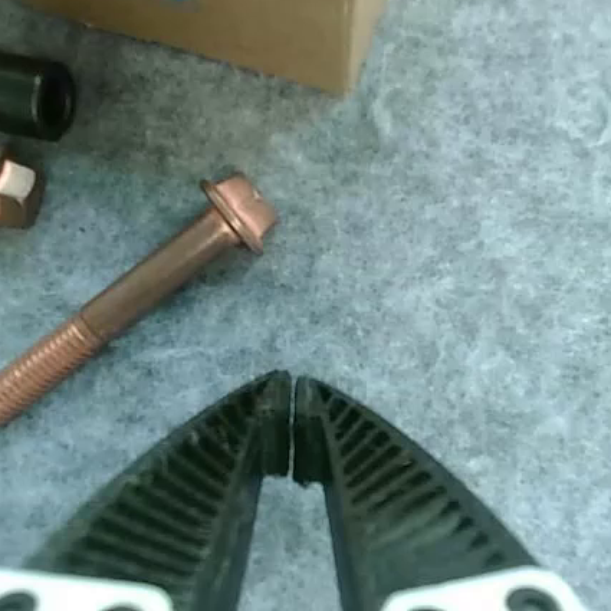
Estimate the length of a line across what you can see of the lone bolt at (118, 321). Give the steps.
Actual span ≈ 7.1 cm
Edges: (16, 416), (258, 193)
Span in the image = √((258 − 16)² + (416 − 193)²) = 329 px
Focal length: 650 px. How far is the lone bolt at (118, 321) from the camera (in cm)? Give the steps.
Depth = focal length × actual span / span in the image = 650 × 7.1 / 329 = 14.0 cm
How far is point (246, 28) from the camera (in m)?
0.14
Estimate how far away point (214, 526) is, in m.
0.09
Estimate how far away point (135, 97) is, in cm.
15.8
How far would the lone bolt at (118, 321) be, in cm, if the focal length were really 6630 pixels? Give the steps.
Depth = focal length × actual span / span in the image = 6630 × 7.1 / 329 = 143.1 cm
